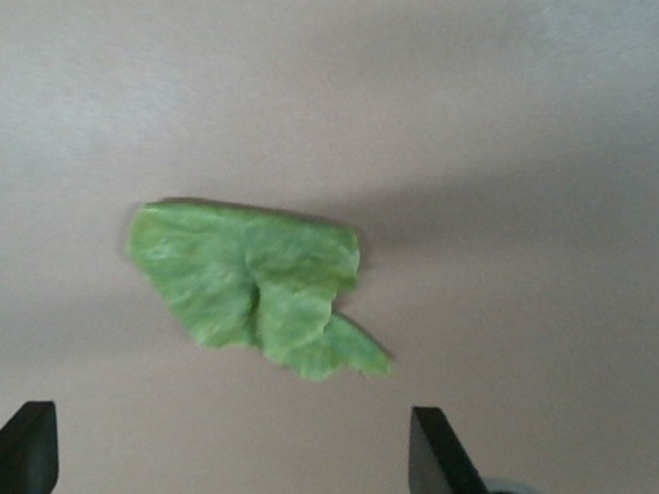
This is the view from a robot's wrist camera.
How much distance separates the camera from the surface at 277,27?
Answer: 27.9 cm.
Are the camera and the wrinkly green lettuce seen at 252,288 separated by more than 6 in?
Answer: Yes.
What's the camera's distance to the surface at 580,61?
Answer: 29.0 cm.
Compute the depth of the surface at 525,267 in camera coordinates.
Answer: 31.8 cm.
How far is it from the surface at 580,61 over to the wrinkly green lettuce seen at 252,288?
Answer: 19.3 cm.
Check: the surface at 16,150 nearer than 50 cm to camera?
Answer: Yes.
